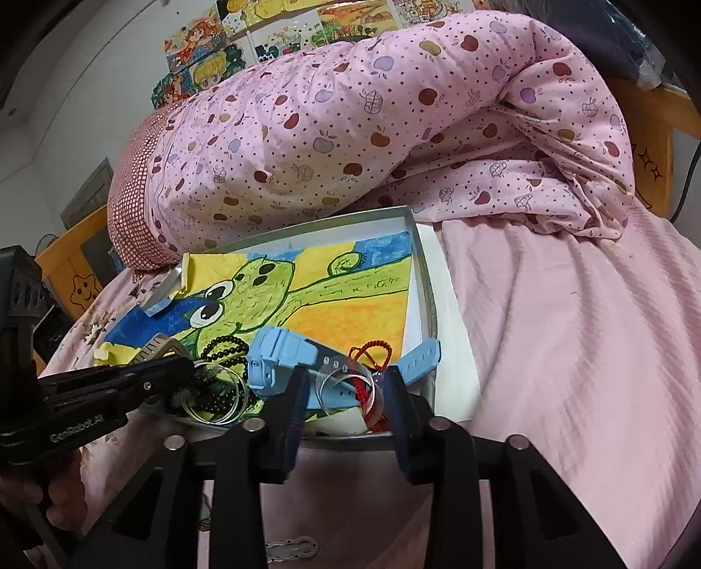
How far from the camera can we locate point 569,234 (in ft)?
0.643

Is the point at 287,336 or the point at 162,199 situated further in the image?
the point at 162,199

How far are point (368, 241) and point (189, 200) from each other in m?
0.241

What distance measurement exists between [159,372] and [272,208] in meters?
0.233

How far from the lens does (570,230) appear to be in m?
0.194

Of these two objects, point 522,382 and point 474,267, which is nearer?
point 522,382

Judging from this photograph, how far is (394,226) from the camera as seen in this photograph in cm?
29.0

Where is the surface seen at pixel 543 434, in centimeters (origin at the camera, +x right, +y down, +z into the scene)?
(9.9, 6.5, 9.6)

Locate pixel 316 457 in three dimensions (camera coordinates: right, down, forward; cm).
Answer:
(-1.7, 8.6, 13.5)

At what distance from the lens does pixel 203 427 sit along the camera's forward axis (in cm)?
15.1

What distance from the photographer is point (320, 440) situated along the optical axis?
0.392ft

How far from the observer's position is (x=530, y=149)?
8.62 inches

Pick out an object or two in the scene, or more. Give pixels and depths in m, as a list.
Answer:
- bed [548, 349]: 0.130 m

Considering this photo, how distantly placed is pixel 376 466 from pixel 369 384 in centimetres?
4.6

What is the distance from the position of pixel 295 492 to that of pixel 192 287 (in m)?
0.329

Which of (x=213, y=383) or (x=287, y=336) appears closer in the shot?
(x=287, y=336)

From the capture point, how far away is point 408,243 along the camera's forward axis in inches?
10.54

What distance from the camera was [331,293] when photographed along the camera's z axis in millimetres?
251
